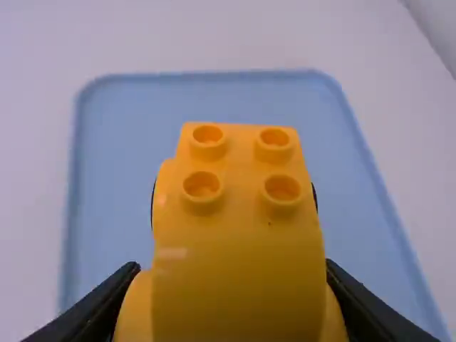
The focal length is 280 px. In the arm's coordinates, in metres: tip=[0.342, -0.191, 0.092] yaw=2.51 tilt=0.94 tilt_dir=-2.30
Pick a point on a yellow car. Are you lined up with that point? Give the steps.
Yellow car: pixel (239, 228)
Spot straight below the gripper: (230, 276)
Offset right in the image ~ -0.004 m
Offset up in the image ~ 0.003 m
Image right, in the arm's axes = (cos(yaw), sin(yaw)) = (cos(2.51), sin(2.51)) = (-0.807, 0.590)
Image up, in the arm's axes = (-sin(yaw), cos(yaw)) = (-0.590, -0.807)
Move = offset right * image right + offset up * image up = -0.004 * (-0.807, 0.590) + 0.003 * (-0.590, -0.807) = (0.001, -0.005) m
Target = tip + move = (0.342, -0.191) + (0.001, -0.005) = (0.343, -0.196) m
Distance to move = sqrt(0.001**2 + (-0.005)**2) = 0.005 m
Lined up (within 0.02 m)? 0.005 < 0.02, so yes
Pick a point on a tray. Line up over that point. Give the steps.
Tray: pixel (127, 142)
Spot straight below the gripper: (230, 276)
Offset right in the image ~ -0.081 m
Offset up in the image ~ 0.134 m
Image right, in the arm's axes = (cos(yaw), sin(yaw)) = (cos(2.51), sin(2.51)) = (-0.807, 0.590)
Image up, in the arm's axes = (-sin(yaw), cos(yaw)) = (-0.590, -0.807)
Move = offset right * image right + offset up * image up = -0.081 * (-0.807, 0.590) + 0.134 * (-0.590, -0.807) = (-0.014, -0.156) m
Target = tip + move = (0.342, -0.191) + (-0.014, -0.156) = (0.328, -0.347) m
Distance to move = sqrt((-0.014)**2 + (-0.156)**2) = 0.157 m
Lined up before the move (within 0.02 m)? 0.157 >= 0.02, so no
